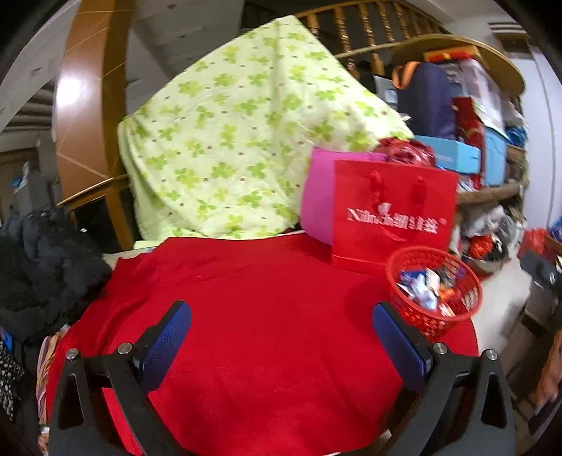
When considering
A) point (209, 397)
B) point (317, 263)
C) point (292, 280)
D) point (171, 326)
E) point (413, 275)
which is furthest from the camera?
point (317, 263)

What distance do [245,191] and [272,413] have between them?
1.018m

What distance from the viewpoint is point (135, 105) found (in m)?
2.595

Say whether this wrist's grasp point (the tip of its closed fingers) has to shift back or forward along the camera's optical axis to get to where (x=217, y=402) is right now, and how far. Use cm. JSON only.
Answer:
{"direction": "forward", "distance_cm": 17.3}

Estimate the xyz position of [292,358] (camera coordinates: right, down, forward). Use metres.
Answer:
(0.024, 0.237, 0.388)

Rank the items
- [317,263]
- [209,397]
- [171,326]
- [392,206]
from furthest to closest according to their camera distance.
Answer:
[317,263]
[392,206]
[209,397]
[171,326]

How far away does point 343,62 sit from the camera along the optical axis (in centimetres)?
111.8

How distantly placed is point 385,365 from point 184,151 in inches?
47.89

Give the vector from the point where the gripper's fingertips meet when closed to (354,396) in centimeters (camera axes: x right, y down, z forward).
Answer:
(13.1, 24.0, 16.1)

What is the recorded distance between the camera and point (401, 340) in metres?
0.076

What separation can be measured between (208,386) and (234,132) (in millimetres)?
1127

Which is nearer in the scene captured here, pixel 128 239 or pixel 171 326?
pixel 171 326

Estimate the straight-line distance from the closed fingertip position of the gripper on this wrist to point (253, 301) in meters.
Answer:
0.469

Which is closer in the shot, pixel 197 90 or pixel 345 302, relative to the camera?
pixel 345 302

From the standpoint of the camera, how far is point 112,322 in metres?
0.473

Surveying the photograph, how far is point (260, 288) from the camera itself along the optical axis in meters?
0.618

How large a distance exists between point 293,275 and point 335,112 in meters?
0.670

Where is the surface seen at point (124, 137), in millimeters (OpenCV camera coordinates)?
(-870, -579, 864)

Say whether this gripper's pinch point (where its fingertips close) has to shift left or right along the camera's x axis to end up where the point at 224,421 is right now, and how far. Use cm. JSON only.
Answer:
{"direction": "left", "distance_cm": 9.8}

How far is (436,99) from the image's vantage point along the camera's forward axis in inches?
21.34

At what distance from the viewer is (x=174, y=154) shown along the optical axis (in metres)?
0.986

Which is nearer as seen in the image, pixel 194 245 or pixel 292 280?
pixel 292 280

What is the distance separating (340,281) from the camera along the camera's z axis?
0.601 metres

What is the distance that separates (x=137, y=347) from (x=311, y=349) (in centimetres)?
40.3

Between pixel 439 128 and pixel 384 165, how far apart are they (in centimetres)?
47.6

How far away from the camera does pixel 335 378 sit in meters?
0.330

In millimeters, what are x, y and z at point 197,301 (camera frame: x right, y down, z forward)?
(-246, 179, 591)
